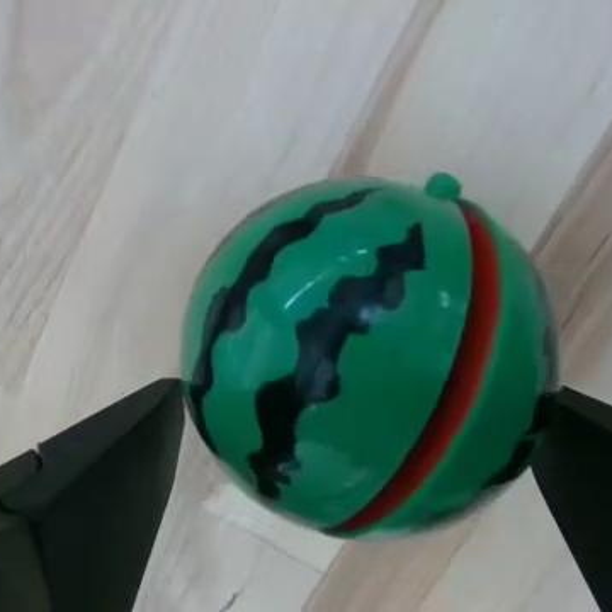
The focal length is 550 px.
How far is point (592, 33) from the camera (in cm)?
11.1
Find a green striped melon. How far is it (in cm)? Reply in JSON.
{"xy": [371, 356], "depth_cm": 7.7}
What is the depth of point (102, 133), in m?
0.128
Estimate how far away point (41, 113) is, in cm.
12.9
